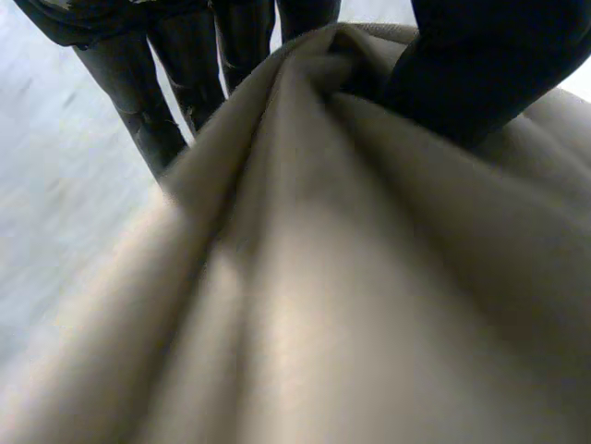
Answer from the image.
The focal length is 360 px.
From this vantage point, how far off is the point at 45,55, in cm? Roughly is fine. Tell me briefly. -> From where the picture was taken, the point at 45,55 is about 54 cm away.
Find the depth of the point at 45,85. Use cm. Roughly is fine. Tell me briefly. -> The camera is separated from the point at 45,85 by 54 cm.
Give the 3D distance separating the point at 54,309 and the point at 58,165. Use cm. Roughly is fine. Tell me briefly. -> Going straight from the point at 54,309 to the point at 58,165 covers 22 cm.
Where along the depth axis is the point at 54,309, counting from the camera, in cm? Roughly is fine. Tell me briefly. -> From the lens, the point at 54,309 is about 56 cm away.
